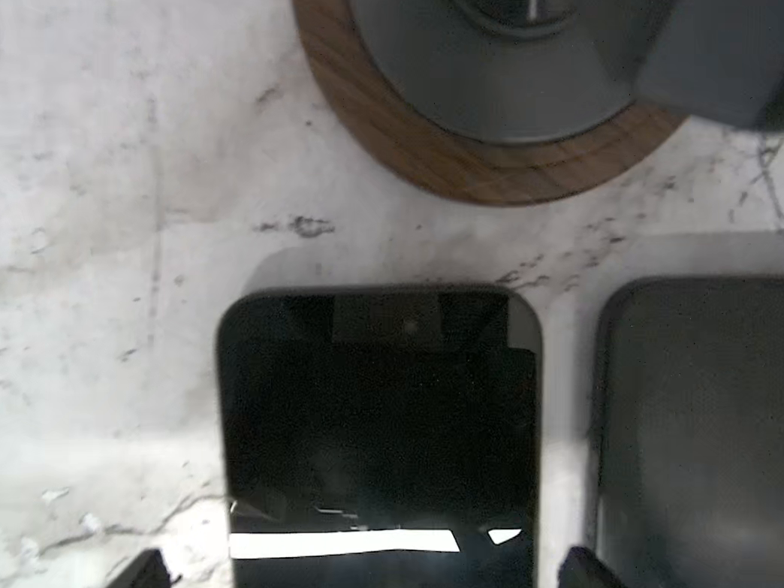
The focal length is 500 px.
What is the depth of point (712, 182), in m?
0.111
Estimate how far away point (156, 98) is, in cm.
11.3
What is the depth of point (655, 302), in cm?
10.7
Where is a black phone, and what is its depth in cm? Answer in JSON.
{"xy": [379, 456], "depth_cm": 11.5}
